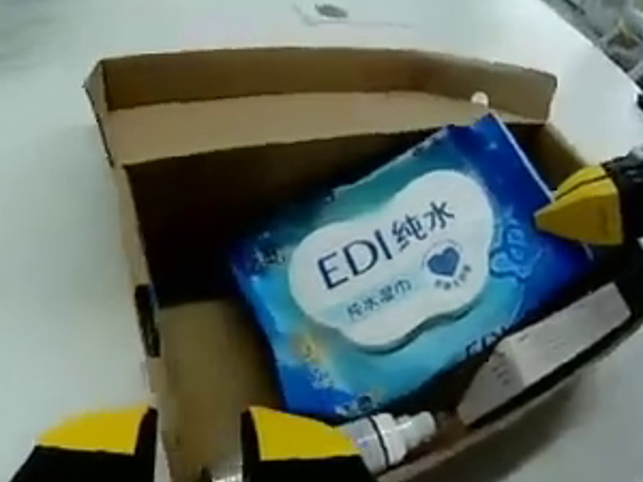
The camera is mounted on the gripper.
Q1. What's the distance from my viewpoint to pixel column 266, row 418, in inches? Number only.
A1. 4.0

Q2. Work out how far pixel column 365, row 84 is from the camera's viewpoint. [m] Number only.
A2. 0.388

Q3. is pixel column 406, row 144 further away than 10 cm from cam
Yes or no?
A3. Yes

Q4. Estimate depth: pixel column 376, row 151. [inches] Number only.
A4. 9.5

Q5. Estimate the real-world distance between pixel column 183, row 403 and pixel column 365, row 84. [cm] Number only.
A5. 30.4

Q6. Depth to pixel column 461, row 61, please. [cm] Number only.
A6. 37.0

